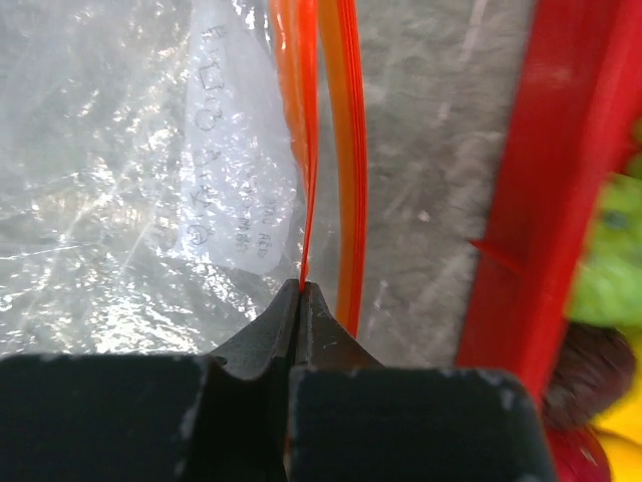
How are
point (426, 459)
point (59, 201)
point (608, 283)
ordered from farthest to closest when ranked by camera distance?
point (59, 201) > point (608, 283) > point (426, 459)

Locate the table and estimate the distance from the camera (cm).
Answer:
(431, 151), 20.8 cm

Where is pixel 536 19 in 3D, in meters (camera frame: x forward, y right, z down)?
(0.190, 0.106, -0.110)

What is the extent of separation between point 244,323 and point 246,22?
152 mm

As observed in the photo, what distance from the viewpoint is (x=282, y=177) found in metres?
0.199

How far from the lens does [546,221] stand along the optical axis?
0.156m

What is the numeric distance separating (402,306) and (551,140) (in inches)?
4.63

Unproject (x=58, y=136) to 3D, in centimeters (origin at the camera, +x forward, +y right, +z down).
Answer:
(17.7, -11.9, -4.9)

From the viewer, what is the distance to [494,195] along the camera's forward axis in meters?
0.220

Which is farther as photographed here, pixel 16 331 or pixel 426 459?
pixel 16 331

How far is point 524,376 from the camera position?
165mm

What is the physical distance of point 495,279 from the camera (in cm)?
20.4

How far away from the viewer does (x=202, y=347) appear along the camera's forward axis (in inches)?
8.72

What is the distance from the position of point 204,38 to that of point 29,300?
15.6cm

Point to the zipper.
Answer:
(311, 153)

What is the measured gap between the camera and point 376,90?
0.194 m

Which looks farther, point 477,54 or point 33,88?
point 477,54

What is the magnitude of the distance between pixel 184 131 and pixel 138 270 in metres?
0.075

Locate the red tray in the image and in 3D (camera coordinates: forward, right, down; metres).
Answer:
[541,181], at (0.171, 0.097, -0.027)

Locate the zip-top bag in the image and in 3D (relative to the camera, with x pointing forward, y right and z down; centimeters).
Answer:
(109,200), at (18.9, -10.2, -2.1)

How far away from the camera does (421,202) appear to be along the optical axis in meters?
0.216
